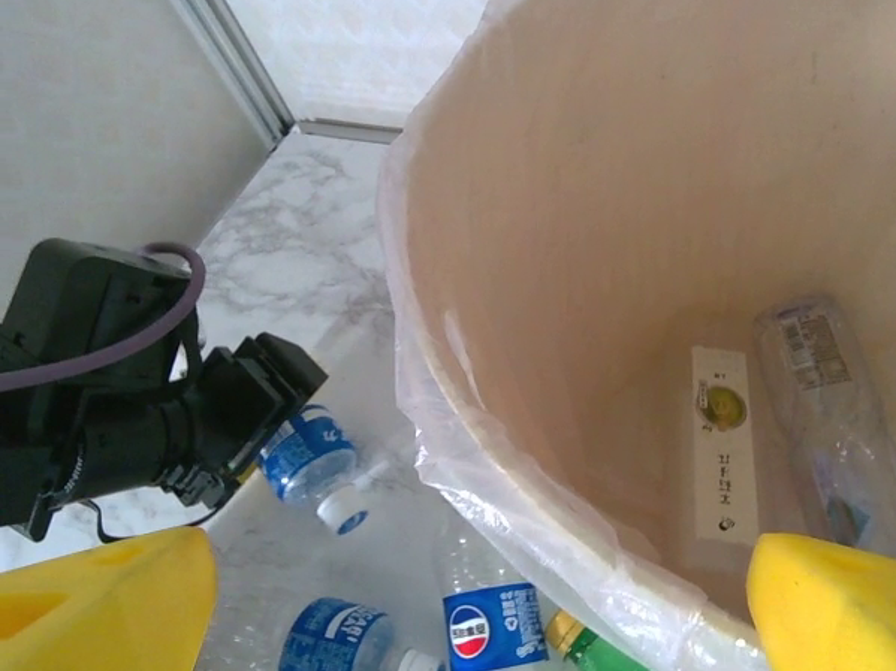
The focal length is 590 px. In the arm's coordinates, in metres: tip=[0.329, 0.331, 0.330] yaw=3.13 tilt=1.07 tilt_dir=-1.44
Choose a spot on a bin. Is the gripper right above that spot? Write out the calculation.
Bin: pixel (599, 195)
Where the gripper would land: (511, 593)
Offset right in the picture ≈ 0.031 m
Offset up in the picture ≈ 0.194 m
Picture right, in the arm's axes = (cos(yaw), sin(yaw)) = (cos(3.13), sin(3.13)) = (-1.000, 0.012)
Picture up, in the arm's axes = (-sin(yaw), cos(yaw)) = (-0.012, -1.000)
Move = offset right · picture right + offset up · picture up = 0.031 · (-1.000, 0.012) + 0.194 · (-0.012, -1.000) = (-0.033, -0.194) m
Target = tip + move = (0.329, 0.331) + (-0.033, -0.194) = (0.296, 0.137) m
Distance to move = √((-0.033)² + (-0.194)²) = 0.197 m
Lined up (within 0.02 m)? 0.197 ≥ 0.02, so no
